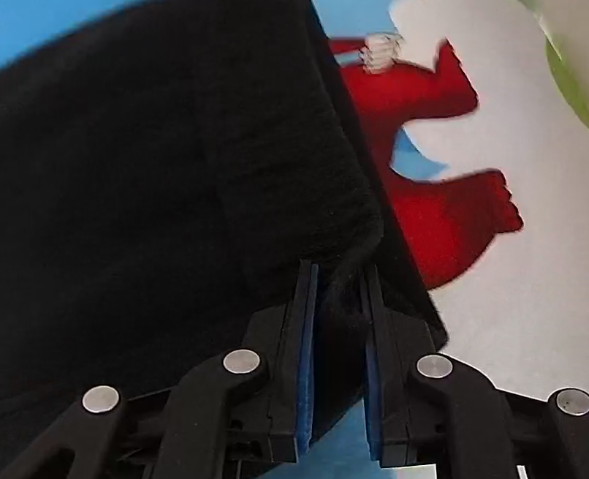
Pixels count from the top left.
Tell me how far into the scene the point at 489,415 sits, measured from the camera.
The depth of the point at 489,415 is 6.6 cm.
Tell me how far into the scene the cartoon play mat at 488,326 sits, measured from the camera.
The depth of the cartoon play mat at 488,326 is 14.1 cm.
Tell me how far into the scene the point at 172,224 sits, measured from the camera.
The depth of the point at 172,224 is 16.3 cm.
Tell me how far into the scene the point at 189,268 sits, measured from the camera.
The depth of the point at 189,268 is 15.6 cm.
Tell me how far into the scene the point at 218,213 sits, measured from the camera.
The depth of the point at 218,213 is 15.8 cm.
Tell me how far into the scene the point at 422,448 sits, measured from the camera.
The depth of the point at 422,448 is 6.9 cm.
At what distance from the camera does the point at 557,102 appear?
The distance from the camera to the point at 557,102 is 15.8 cm.
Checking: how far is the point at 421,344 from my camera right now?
The point at 421,344 appears at a camera distance of 8.8 cm.
